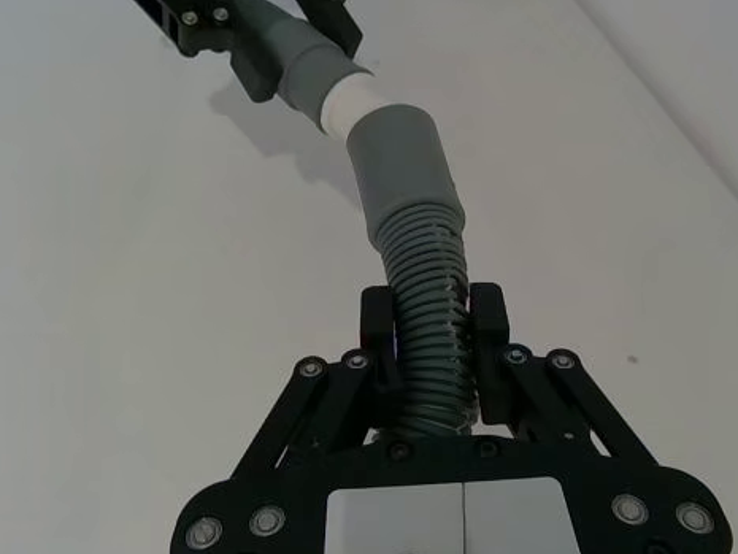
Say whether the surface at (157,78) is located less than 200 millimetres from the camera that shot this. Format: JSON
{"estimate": false}

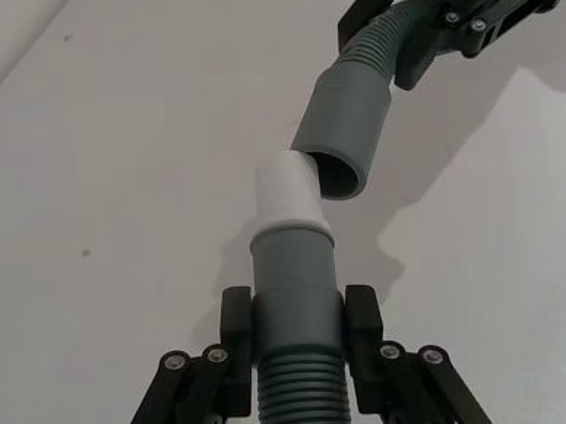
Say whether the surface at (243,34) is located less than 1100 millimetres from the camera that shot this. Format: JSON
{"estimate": true}

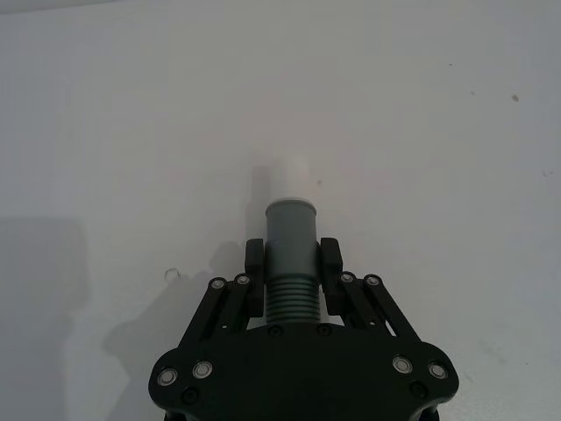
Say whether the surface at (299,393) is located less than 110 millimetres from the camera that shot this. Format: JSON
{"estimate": true}

